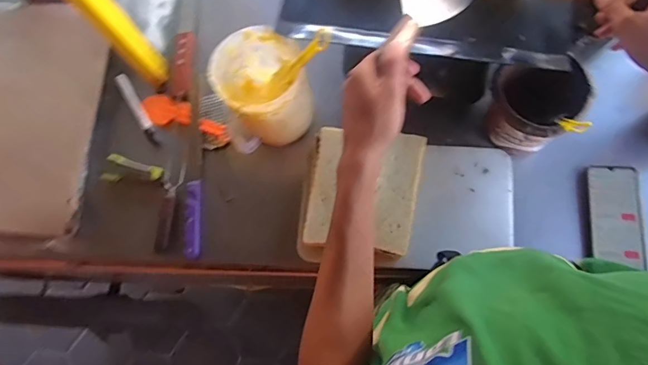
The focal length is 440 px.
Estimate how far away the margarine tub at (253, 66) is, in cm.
66.2
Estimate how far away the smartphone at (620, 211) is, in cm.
65.7
